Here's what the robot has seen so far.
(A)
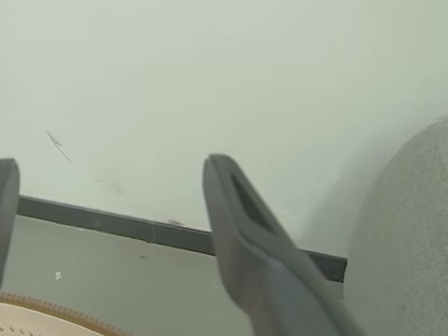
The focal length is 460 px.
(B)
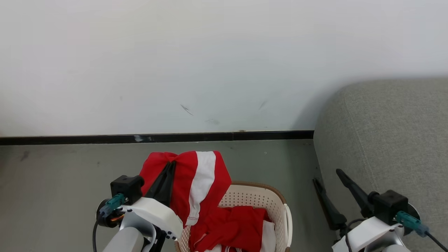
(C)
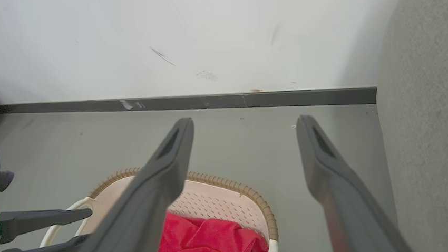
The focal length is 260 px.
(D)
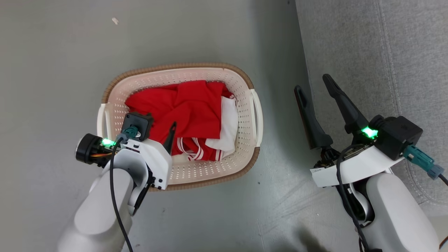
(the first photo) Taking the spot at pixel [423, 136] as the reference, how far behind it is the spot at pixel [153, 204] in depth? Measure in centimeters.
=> Estimated 24 cm.
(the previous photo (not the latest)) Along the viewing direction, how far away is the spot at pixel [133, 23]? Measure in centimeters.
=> Its depth is about 52 cm.
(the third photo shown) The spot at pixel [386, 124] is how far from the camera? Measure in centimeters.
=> Approximately 31 cm.
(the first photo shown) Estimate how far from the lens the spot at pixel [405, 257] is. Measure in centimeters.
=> 40 cm or so.
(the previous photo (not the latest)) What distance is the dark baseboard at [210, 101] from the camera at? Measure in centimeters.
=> Depth: 65 cm.
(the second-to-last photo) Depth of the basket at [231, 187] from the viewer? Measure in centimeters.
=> 34 cm from the camera.
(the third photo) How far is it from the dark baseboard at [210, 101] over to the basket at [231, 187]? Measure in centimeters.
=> Best guess: 34 cm.
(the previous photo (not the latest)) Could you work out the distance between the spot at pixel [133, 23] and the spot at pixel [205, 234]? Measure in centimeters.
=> My estimate is 41 cm.
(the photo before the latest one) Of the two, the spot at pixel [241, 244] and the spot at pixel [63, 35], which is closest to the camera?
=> The spot at pixel [241, 244] is in front.
